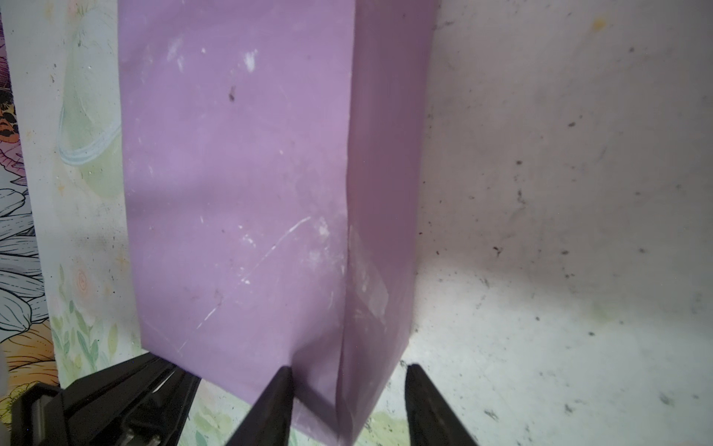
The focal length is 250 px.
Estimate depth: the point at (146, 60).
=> 107 mm
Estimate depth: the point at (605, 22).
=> 102 mm
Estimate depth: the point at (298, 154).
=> 77 mm
